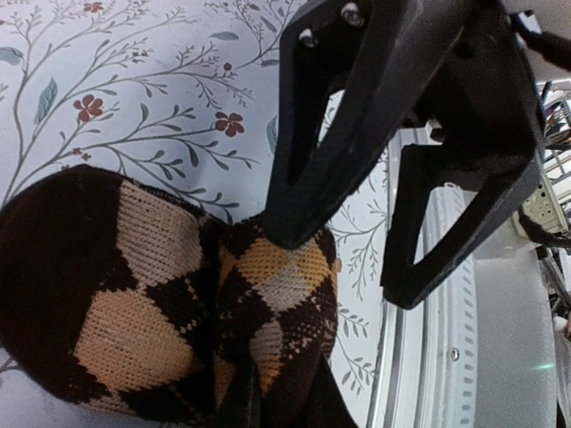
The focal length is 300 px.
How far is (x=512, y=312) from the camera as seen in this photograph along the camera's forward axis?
278 mm

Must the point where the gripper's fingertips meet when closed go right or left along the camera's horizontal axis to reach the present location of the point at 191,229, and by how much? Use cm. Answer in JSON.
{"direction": "left", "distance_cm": 3.0}

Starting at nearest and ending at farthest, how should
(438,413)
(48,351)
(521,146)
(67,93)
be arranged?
1. (48,351)
2. (521,146)
3. (67,93)
4. (438,413)

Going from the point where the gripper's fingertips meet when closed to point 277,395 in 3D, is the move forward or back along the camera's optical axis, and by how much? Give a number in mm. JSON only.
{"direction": "back", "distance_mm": 27}

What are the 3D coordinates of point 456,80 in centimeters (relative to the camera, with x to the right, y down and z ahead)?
(5.9, -4.4, 8.6)

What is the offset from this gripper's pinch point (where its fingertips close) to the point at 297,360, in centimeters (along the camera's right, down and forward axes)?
(0.4, -1.2, -2.0)

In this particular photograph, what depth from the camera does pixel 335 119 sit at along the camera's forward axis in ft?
0.21

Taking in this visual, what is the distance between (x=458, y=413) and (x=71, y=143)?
0.931 feet

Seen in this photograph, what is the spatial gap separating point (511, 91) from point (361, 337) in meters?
0.13

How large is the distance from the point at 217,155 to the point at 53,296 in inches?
3.85

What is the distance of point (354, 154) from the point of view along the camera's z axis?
0.204 feet

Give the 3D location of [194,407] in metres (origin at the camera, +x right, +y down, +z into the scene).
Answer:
(-0.028, 0.064, 0.081)

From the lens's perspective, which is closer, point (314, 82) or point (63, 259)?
point (63, 259)

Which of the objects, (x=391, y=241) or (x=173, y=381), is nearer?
(x=173, y=381)

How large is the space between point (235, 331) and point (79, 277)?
48mm

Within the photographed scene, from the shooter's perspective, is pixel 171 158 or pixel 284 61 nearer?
pixel 284 61

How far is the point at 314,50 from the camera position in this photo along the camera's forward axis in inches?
3.55

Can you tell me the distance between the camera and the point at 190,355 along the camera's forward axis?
85 mm

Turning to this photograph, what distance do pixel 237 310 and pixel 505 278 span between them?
14.10 inches

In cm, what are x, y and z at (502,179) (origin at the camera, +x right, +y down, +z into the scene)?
(7.9, -1.1, 8.9)

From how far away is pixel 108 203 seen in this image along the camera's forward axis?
81mm

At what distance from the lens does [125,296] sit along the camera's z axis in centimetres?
7.8

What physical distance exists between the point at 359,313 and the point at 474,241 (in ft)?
0.26

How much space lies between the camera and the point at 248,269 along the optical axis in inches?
3.52

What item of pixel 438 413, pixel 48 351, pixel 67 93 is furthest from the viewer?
pixel 438 413

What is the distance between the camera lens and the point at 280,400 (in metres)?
0.06

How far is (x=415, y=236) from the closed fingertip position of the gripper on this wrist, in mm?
69
